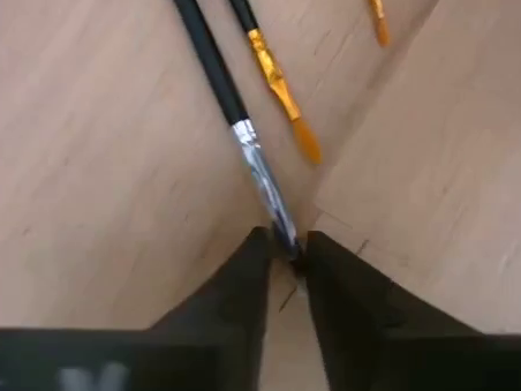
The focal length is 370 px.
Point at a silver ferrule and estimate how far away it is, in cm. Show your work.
Pixel: (243, 130)
Edge pixels: (239, 121), (296, 255)
Size in the image = √((296 − 239)² + (255 − 121)²) = 146 px
Real size ≈ 4.0 cm
Distance = focal length × real size ÷ size in the image = 370 × 4.0 ÷ 146 = 10.1 cm
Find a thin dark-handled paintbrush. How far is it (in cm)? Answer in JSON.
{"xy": [308, 143], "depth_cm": 10.6}
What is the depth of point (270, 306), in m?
0.109
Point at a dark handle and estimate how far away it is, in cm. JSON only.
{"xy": [199, 34], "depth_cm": 9.8}
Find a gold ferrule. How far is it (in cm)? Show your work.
Pixel: (272, 70)
Edge pixels: (253, 30), (293, 119)
Size in the image = √((293 − 253)² + (119 − 30)²) = 98 px
Real size ≈ 2.6 cm
Distance = focal length × real size ÷ size in the image = 370 × 2.6 ÷ 98 = 9.8 cm
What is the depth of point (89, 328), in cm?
10.6
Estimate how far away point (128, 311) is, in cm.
10.6
